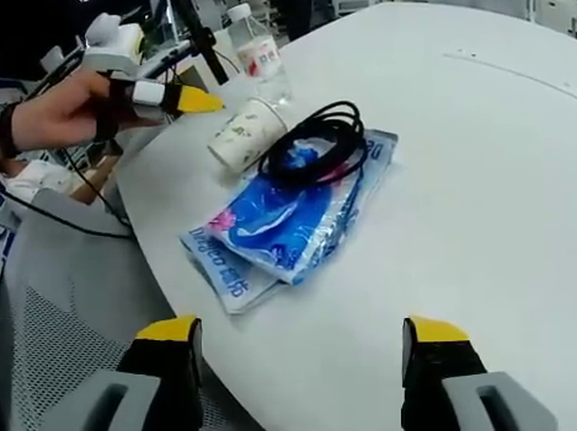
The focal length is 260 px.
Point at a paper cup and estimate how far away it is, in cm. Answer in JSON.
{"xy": [256, 125], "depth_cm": 28.1}
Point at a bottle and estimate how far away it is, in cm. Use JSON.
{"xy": [254, 46], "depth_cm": 31.1}
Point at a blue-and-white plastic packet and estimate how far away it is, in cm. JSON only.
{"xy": [276, 227], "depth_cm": 20.6}
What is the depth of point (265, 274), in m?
0.20
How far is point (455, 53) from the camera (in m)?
0.36
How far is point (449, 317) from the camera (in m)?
0.14
